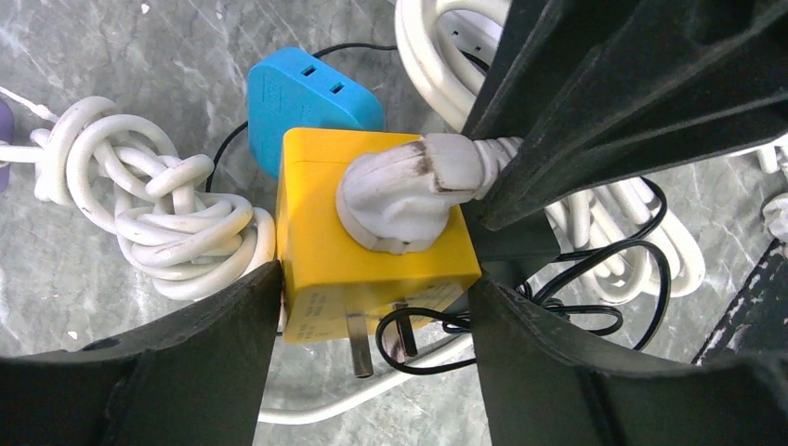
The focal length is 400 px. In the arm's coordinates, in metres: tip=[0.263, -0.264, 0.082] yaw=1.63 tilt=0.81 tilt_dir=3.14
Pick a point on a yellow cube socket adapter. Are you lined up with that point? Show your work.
Yellow cube socket adapter: pixel (348, 282)
Where the gripper would land if it went straight down: (376, 272)
Offset right in the picture ~ -0.009 m
Offset up in the picture ~ 0.005 m, after correcting for the viewing angle (in raw pixels, the point is below the landing spot)
Picture right, in the arm's axes = (cos(yaw), sin(yaw)) = (cos(1.63), sin(1.63)) = (-0.059, 0.998)
Picture up, in the arm's axes = (-sin(yaw), cos(yaw)) = (-0.998, -0.059)
Move = offset right * picture right + offset up * picture up = -0.009 * (-0.059, 0.998) + 0.005 * (-0.998, -0.059) = (-0.004, -0.009) m
New position = tip + move = (0.263, -0.264) + (-0.004, -0.009) = (0.259, -0.273) m
Distance to move = sqrt((-0.004)**2 + (-0.009)**2) = 0.010 m
Lined up (within 0.02 m)? 0.010 < 0.02, so yes
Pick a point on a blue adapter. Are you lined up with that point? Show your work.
Blue adapter: pixel (302, 95)
Where the gripper would land if it went straight down: (376, 272)
Offset right in the picture ~ -0.027 m
Offset up in the picture ~ 0.064 m
Picture right, in the arm's axes = (cos(yaw), sin(yaw)) = (cos(1.63), sin(1.63)) = (-0.059, 0.998)
Picture up, in the arm's axes = (-sin(yaw), cos(yaw)) = (-0.998, -0.059)
Move = offset right * picture right + offset up * picture up = -0.027 * (-0.059, 0.998) + 0.064 * (-0.998, -0.059) = (-0.062, -0.031) m
New position = tip + move = (0.263, -0.264) + (-0.062, -0.031) = (0.201, -0.295) m
Distance to move = sqrt((-0.062)**2 + (-0.031)**2) = 0.069 m
Lined up (within 0.02 m)? 0.069 >= 0.02, so no
